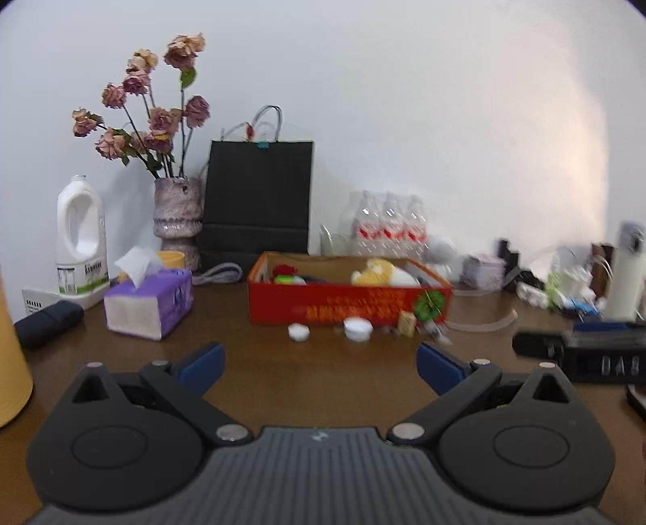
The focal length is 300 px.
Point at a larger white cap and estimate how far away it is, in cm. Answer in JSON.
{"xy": [357, 328], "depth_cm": 44.3}
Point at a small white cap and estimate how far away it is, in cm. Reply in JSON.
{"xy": [298, 331], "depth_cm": 42.8}
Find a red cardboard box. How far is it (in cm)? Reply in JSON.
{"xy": [347, 305], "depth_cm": 46.5}
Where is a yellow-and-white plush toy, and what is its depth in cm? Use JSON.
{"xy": [381, 273], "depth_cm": 58.0}
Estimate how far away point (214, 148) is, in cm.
64.3
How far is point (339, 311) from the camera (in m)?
0.467
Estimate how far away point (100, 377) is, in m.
0.071
